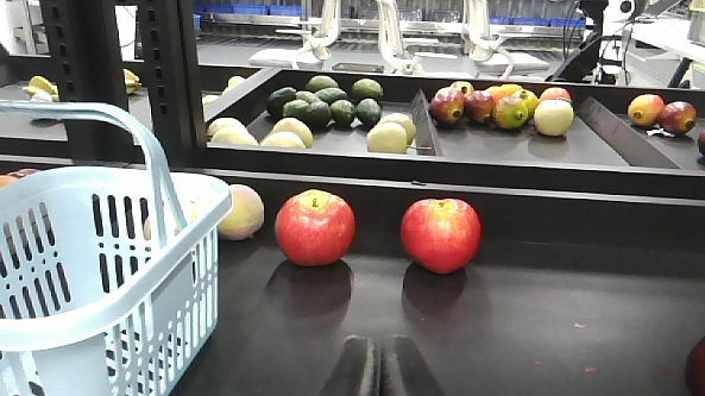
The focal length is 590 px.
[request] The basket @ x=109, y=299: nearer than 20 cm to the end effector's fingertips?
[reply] Nope.
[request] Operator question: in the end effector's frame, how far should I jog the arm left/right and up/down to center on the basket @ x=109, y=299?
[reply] Left 16.0 cm; down 9.5 cm.
